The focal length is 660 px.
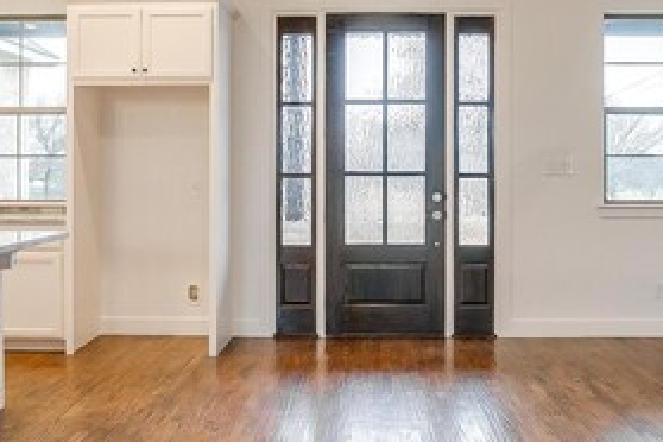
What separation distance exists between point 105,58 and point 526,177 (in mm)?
2975

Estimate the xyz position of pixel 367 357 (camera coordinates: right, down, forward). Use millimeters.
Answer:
(251, 880, 4386)

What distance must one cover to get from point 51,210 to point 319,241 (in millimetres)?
1894

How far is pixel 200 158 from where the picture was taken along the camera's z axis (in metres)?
4.88

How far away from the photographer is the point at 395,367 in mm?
4168

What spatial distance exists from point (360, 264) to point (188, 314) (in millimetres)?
1291

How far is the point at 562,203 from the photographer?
4656 mm

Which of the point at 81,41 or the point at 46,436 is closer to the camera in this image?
the point at 46,436

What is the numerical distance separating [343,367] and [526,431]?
53.6 inches

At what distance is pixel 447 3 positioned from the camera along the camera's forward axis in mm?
4608

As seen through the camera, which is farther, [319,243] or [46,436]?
[319,243]

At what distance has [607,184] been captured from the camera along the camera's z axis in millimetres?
4689

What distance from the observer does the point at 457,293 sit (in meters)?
4.77

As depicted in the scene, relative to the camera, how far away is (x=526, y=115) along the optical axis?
15.2 ft

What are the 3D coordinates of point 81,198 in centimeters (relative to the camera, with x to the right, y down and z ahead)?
(-166, -17, 464)

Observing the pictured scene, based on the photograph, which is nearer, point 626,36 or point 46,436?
point 46,436

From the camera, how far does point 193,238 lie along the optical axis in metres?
4.91

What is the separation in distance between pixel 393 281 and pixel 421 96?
1356 mm

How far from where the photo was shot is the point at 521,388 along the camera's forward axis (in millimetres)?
3702

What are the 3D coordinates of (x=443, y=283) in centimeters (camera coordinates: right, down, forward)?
(82, 44, 476)

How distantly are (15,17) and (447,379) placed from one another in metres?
4.01
